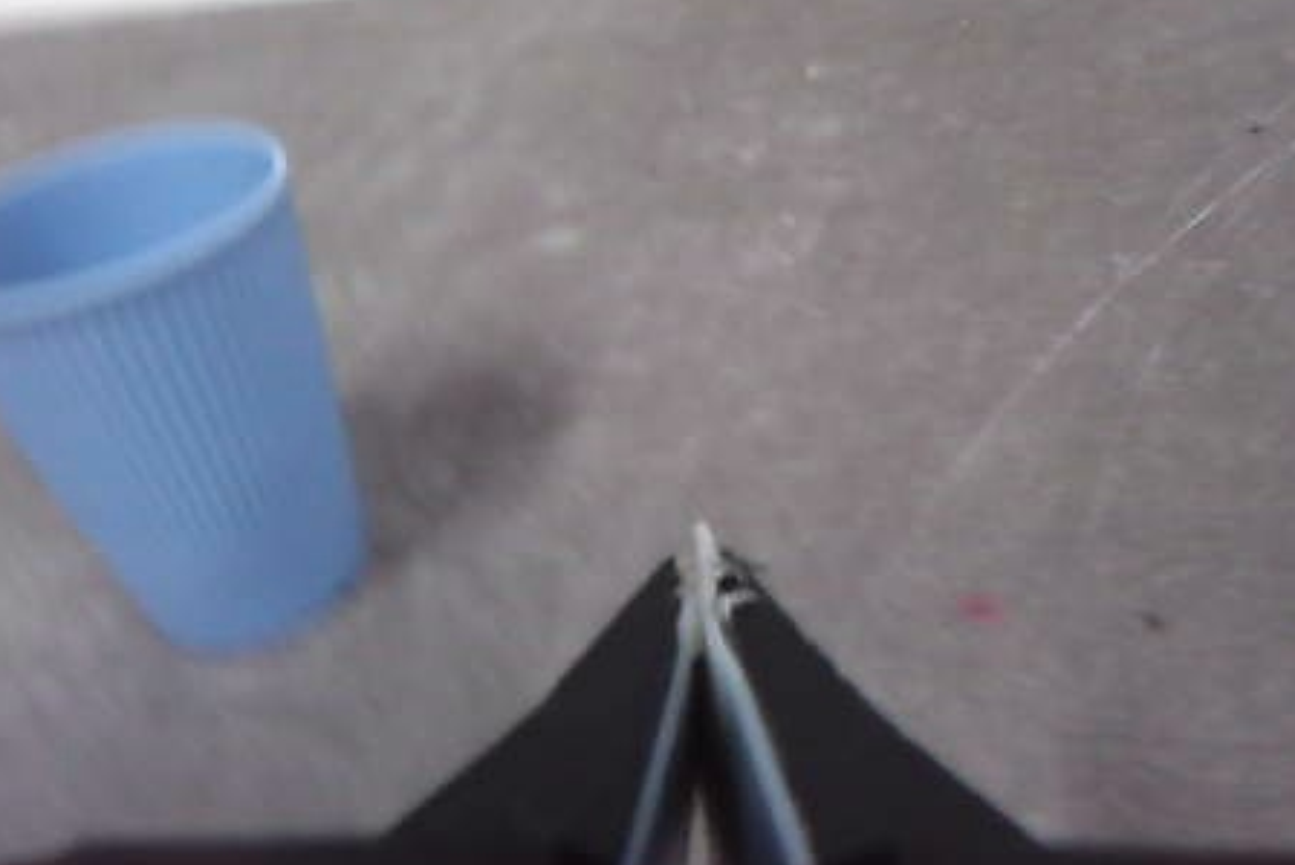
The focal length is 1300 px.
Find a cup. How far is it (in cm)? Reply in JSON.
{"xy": [151, 374], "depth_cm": 27.2}
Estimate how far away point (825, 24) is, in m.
0.621
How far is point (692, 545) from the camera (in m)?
0.329
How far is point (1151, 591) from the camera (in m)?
0.292
